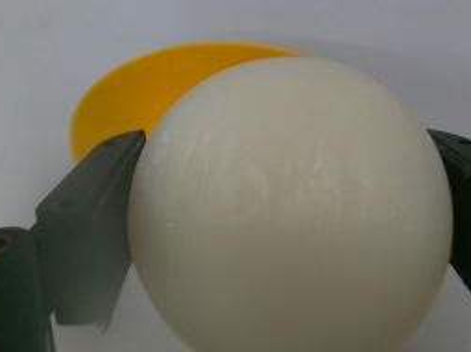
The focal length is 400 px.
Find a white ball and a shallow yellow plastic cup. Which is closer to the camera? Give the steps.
White ball: pixel (289, 214), depth ≈ 6.4 cm
Shallow yellow plastic cup: pixel (124, 105), depth ≈ 15.8 cm
Comparison: 6.4 < 15.8
Closer to the camera: white ball
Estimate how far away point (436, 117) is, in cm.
18.1
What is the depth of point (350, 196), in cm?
6.5
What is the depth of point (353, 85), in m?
0.077
